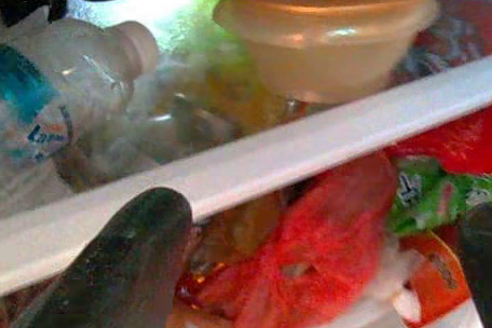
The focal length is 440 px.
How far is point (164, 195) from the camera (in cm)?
9.6
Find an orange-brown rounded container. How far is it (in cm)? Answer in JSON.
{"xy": [328, 15], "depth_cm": 20.4}
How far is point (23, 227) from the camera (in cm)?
17.9
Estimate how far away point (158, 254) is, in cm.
8.0
